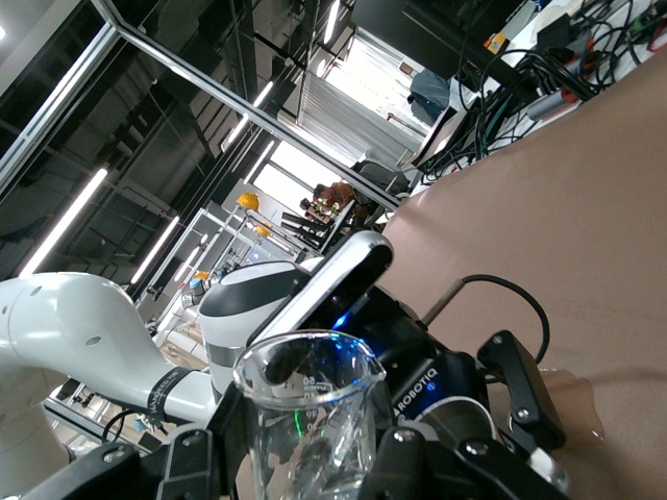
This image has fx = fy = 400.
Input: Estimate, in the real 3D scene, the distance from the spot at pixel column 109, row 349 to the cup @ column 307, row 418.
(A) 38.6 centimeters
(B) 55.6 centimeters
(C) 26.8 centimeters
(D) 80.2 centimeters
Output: A
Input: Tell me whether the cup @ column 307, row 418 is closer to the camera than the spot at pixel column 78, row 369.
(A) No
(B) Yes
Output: B
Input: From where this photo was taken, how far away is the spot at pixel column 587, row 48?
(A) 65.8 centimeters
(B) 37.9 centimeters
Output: A
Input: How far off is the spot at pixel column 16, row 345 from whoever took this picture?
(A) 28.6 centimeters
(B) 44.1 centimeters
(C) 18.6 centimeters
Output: B
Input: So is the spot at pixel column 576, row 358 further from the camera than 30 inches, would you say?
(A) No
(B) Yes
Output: A
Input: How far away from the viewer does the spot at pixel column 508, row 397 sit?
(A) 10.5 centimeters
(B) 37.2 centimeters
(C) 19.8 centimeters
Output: B
